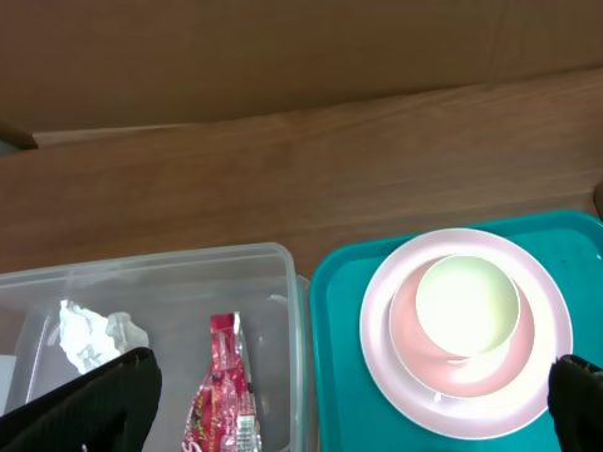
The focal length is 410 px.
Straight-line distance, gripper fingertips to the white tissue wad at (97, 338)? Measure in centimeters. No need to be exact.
36 centimeters

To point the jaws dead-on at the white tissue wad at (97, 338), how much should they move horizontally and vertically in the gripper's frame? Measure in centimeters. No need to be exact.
23 centimeters left and 18 centimeters down

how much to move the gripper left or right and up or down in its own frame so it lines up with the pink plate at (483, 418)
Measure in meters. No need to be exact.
0.11 meters right and 0.22 meters down

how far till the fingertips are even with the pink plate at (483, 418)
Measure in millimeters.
165 millimeters

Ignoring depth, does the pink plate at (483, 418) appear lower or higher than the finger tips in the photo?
lower

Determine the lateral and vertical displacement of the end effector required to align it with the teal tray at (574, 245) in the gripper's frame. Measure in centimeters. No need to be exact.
21 centimeters right and 12 centimeters down

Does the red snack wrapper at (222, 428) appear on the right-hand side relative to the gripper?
nope

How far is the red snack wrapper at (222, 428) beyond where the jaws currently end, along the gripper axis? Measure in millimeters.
172 millimeters

